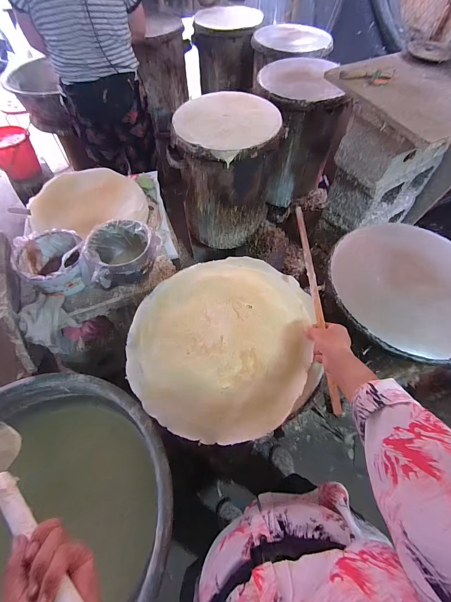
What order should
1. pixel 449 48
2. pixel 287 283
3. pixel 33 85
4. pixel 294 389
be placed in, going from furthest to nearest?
pixel 33 85 → pixel 449 48 → pixel 287 283 → pixel 294 389

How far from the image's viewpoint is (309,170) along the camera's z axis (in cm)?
128.7

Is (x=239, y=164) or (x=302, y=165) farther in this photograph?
(x=302, y=165)

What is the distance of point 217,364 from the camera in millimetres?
534

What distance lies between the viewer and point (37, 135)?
210.8cm

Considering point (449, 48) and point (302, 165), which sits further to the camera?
point (302, 165)

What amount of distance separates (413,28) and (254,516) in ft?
8.130

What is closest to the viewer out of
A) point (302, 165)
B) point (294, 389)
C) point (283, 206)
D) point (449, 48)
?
point (294, 389)

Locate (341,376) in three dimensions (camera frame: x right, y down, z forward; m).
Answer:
(0.181, 0.118, 0.432)

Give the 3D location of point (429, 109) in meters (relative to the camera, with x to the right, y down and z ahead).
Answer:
(0.569, -0.532, 0.772)

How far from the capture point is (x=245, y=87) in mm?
1575

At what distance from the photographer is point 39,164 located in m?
1.717

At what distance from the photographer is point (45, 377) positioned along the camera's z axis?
698 millimetres

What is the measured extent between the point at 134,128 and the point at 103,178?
0.451 m

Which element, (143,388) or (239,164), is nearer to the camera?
(143,388)

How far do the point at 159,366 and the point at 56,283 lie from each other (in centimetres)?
32.9

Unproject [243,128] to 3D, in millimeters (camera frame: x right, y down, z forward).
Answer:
(60, -582, 936)

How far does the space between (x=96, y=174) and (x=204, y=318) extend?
751mm

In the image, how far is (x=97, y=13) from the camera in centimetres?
95.8

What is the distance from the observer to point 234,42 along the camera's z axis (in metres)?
1.459

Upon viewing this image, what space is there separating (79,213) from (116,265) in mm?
477

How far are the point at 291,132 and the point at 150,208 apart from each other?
2.204ft

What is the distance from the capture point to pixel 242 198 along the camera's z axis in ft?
3.514
